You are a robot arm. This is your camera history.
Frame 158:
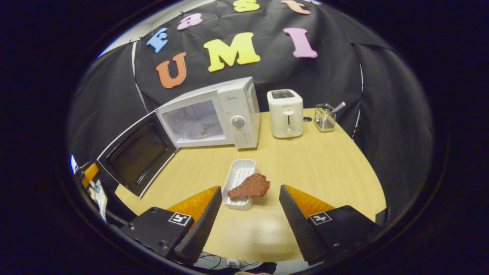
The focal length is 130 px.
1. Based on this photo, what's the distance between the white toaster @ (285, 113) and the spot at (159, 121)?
Approximately 51.7 centimeters.
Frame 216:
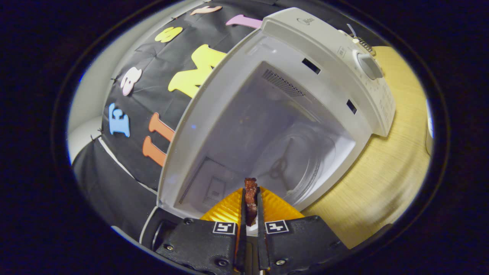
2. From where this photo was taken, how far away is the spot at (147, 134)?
Approximately 55.2 centimeters.
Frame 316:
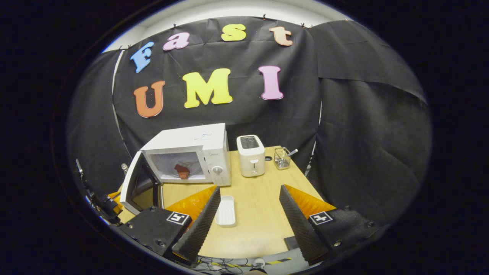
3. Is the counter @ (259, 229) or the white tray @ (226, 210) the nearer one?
The counter.
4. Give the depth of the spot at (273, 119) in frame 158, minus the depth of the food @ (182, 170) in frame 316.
-12.1 centimeters.
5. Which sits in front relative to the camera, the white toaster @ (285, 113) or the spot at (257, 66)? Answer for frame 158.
The white toaster @ (285, 113).
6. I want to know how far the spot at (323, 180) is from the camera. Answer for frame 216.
Approximately 15.7 centimeters.
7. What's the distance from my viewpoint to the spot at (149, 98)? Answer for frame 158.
Approximately 79.7 centimeters.
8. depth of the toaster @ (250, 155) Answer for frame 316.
Approximately 56.2 centimeters.
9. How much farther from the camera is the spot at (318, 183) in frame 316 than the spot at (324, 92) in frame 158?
42.6 centimeters.
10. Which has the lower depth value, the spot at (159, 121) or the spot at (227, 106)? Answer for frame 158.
The spot at (227, 106).
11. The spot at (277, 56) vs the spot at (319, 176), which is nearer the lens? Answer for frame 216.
The spot at (277, 56).
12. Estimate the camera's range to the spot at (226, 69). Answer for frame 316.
Approximately 74.4 centimeters.
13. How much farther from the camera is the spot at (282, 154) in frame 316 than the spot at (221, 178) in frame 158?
35.3 centimeters.
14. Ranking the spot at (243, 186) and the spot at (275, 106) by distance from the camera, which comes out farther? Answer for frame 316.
The spot at (275, 106).
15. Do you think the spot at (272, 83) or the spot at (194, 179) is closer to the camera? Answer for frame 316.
The spot at (194, 179).
